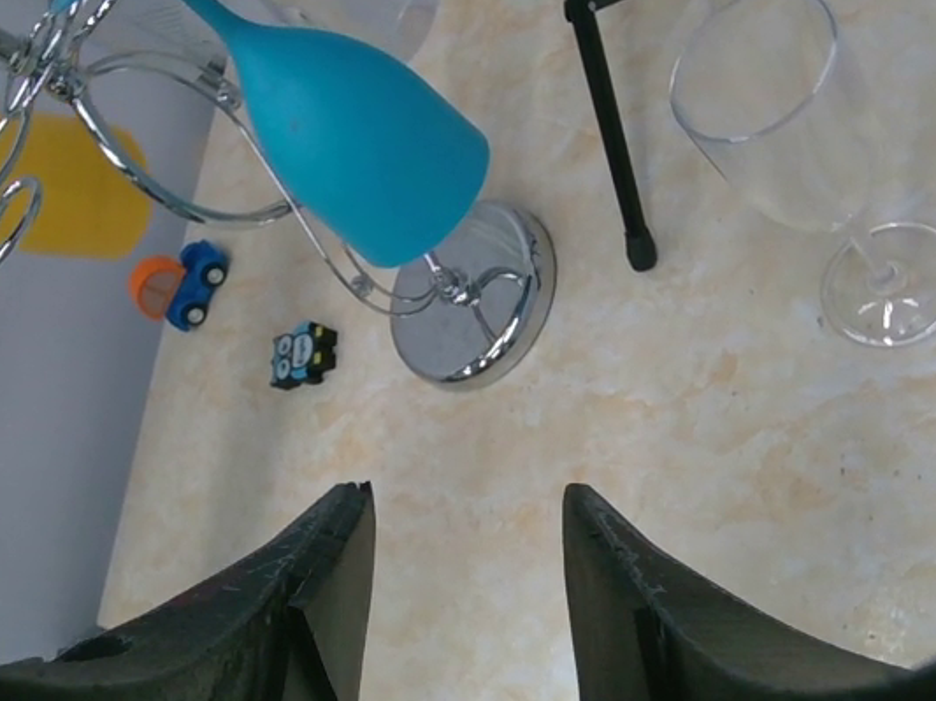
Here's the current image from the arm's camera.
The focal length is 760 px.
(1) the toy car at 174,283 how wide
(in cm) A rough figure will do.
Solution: 8 centimetres.
